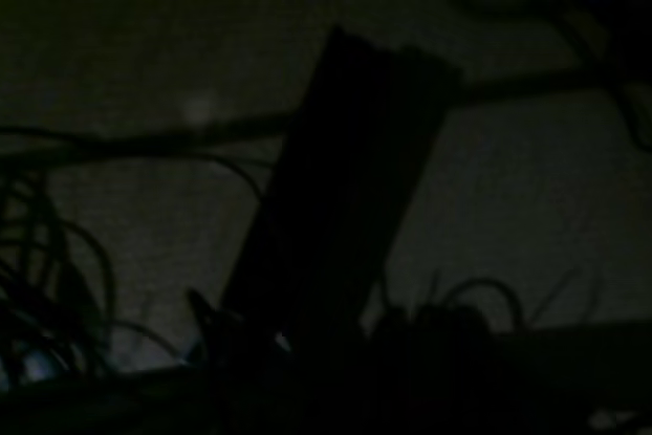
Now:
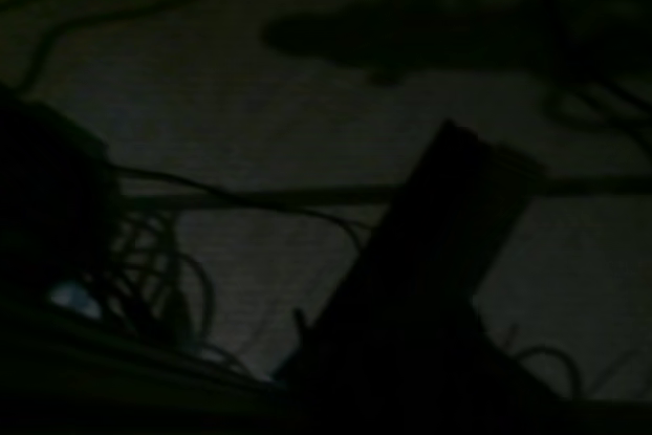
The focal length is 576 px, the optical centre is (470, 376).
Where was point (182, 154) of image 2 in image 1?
[36, 99]
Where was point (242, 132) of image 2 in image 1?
[101, 63]
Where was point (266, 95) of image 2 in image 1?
[121, 13]
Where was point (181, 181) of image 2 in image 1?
[42, 133]
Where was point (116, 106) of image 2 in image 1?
out of view
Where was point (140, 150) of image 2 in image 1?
out of view
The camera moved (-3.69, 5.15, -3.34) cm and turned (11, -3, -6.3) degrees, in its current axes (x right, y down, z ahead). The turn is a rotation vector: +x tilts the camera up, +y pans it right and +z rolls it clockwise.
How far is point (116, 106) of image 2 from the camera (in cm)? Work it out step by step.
Match in image 1: out of view, so can't triangulate
Estimated depth: about 63.6 cm
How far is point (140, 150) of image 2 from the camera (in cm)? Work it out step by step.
Match in image 1: out of view, so can't triangulate
Estimated depth: about 63.5 cm
